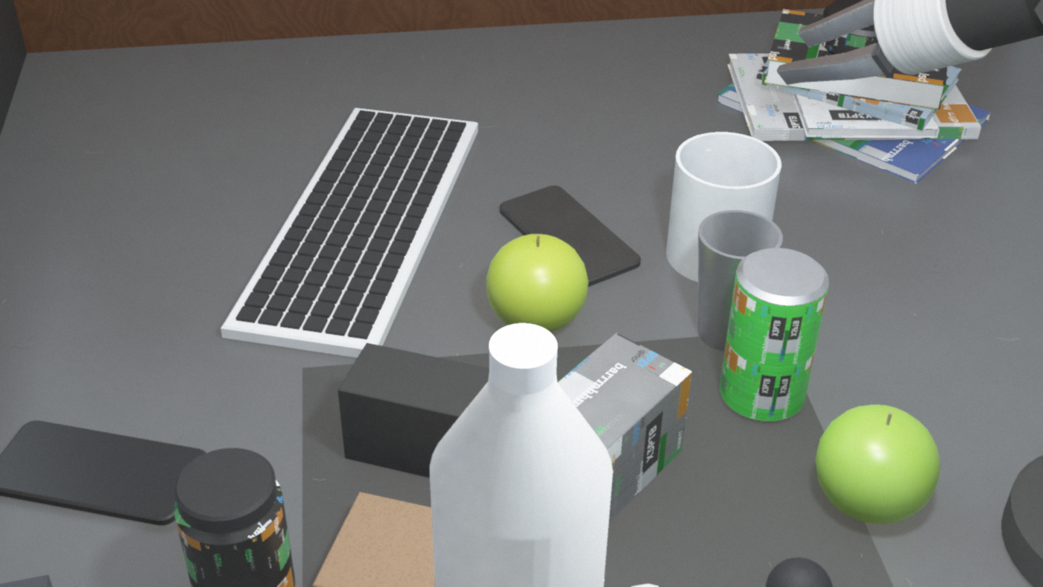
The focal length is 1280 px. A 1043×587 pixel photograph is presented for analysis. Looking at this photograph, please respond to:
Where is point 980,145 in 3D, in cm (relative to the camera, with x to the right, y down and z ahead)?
(46.4, -14.9, 129.3)

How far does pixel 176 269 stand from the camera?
1118mm

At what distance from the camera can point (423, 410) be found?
0.884 metres

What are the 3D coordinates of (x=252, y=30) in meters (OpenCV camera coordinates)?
(-0.304, -0.296, 1.444)

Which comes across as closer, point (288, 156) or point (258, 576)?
point (258, 576)

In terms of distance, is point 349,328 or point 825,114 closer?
point 349,328

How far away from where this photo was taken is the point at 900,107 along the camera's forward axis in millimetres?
1256

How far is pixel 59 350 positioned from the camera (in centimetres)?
103.2

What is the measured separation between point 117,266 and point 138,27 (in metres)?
0.412

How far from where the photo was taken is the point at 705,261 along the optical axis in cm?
99.3

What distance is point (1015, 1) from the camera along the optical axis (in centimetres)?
92.8

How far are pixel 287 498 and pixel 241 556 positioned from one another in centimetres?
13.6

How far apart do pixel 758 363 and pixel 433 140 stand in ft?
1.502

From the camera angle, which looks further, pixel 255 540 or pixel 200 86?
pixel 200 86

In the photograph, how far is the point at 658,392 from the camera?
0.882 metres

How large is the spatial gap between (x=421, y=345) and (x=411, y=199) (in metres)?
0.191

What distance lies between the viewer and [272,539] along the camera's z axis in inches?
30.93
